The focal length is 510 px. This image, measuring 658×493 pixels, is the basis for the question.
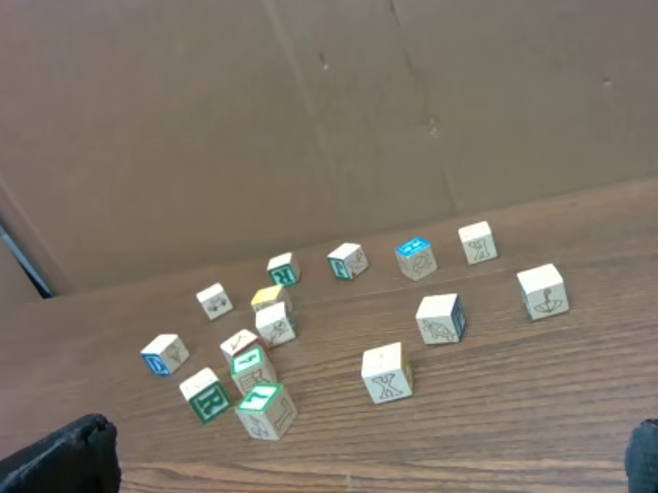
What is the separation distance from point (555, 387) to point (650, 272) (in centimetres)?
14.3

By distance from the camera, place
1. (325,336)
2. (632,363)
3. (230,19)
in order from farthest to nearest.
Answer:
1. (230,19)
2. (325,336)
3. (632,363)

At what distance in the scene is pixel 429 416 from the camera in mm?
343

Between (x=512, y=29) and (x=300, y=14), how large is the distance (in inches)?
9.27

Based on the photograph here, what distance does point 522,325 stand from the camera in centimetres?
38.7

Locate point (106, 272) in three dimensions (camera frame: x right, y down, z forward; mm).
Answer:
(-403, 48, 975)

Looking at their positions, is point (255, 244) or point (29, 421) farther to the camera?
point (255, 244)

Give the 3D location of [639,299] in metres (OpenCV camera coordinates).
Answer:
(0.233, 0.039, 0.357)

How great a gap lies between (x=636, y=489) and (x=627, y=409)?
23.6 cm

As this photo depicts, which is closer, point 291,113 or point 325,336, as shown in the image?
point 325,336

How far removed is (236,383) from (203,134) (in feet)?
1.316

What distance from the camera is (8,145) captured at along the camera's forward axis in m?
0.903

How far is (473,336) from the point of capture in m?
0.400

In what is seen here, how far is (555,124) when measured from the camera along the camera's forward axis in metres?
0.531

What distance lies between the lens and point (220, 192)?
0.764 metres

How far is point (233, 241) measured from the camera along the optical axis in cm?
80.3

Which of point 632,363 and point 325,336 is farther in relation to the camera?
point 325,336

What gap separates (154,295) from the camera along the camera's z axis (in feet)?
2.585

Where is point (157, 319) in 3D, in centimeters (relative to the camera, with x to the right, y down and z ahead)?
(-22.3, 9.7, 69.7)

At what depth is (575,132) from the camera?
0.526 metres

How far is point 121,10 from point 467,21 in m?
0.440

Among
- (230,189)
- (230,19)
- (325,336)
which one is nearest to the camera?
(325,336)

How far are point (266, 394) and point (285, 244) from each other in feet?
1.279
